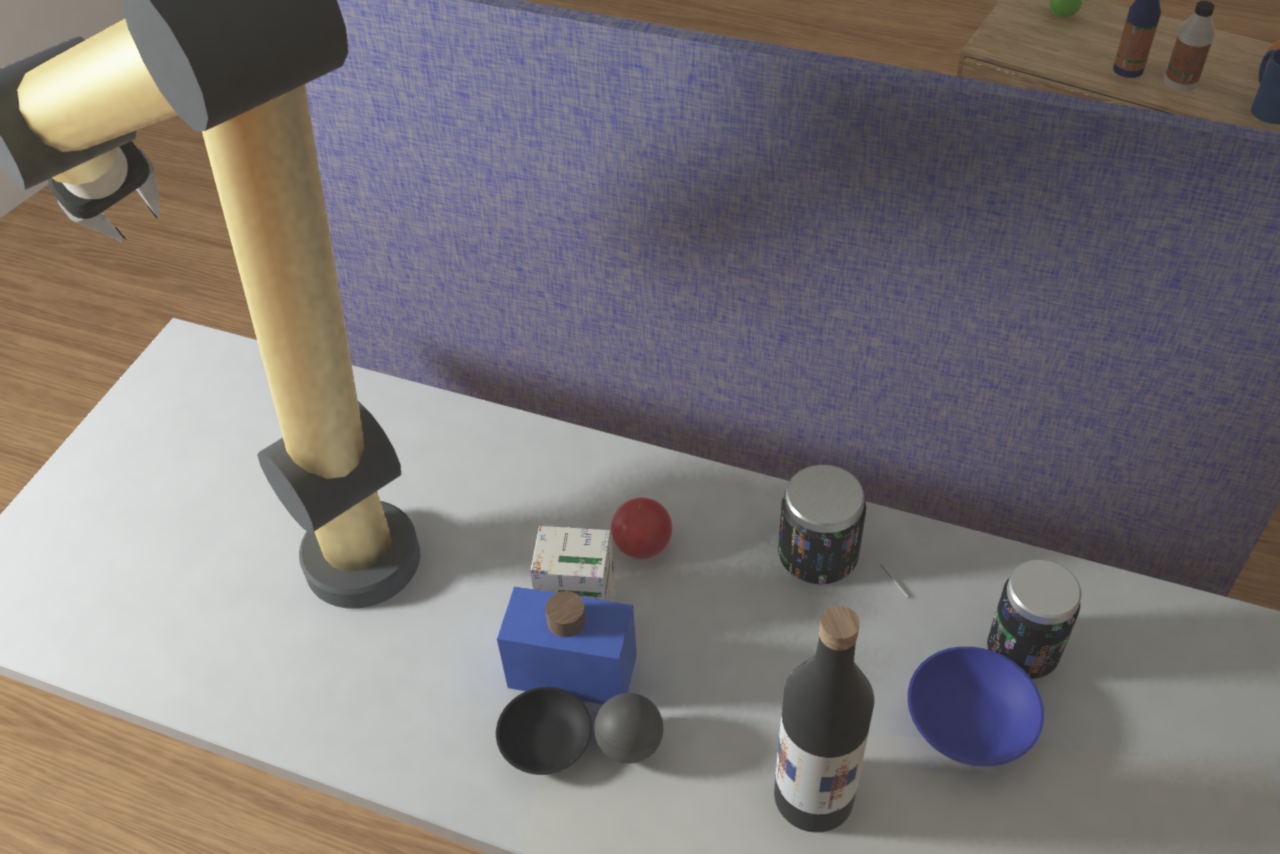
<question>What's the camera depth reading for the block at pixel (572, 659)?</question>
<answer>approx. 1.23 m</answer>
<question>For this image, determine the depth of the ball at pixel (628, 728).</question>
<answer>approx. 1.20 m</answer>
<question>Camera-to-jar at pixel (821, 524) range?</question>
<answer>approx. 1.29 m</answer>
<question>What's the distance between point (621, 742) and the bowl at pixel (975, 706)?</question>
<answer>approx. 0.36 m</answer>
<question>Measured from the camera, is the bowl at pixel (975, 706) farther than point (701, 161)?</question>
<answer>no</answer>
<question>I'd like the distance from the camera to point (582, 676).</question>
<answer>approx. 1.25 m</answer>
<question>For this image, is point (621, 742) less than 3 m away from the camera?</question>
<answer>yes</answer>
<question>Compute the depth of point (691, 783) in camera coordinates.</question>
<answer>approx. 1.22 m</answer>
